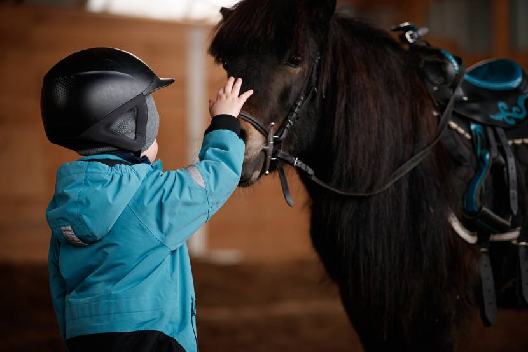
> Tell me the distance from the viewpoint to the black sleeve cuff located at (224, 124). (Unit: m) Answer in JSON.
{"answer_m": 1.463}
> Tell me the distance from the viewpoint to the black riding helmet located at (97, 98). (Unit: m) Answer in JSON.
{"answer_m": 1.408}
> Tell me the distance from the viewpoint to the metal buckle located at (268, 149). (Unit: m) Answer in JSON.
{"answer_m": 1.637}
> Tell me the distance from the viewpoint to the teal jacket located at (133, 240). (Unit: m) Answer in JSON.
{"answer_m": 1.387}
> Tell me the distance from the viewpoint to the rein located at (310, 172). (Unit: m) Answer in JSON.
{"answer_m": 1.730}
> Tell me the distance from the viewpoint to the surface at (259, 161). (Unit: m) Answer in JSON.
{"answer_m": 1.633}
